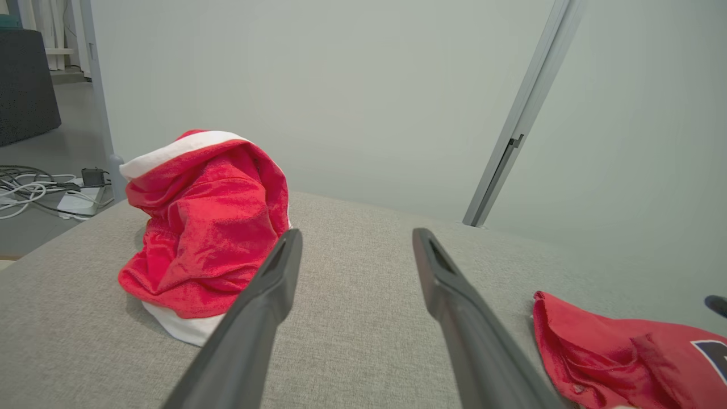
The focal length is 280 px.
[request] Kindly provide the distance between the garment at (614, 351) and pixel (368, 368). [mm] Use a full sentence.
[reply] The segment joining the garment at (614, 351) and pixel (368, 368) has a length of 207 millimeters.
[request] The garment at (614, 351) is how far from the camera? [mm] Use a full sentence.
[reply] The range from the camera to the garment at (614, 351) is 224 millimeters.
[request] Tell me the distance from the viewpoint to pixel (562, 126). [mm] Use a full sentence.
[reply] From the lens, pixel (562, 126) is about 657 millimeters away.
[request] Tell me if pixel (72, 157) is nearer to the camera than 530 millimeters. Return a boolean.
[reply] False
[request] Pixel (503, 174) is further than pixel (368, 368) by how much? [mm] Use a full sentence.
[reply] The range offset of pixel (503, 174) beyond pixel (368, 368) is 519 millimeters.
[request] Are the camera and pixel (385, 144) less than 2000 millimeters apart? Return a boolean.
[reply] True
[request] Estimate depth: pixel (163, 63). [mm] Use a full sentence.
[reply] Pixel (163, 63) sits 607 millimeters from the camera.
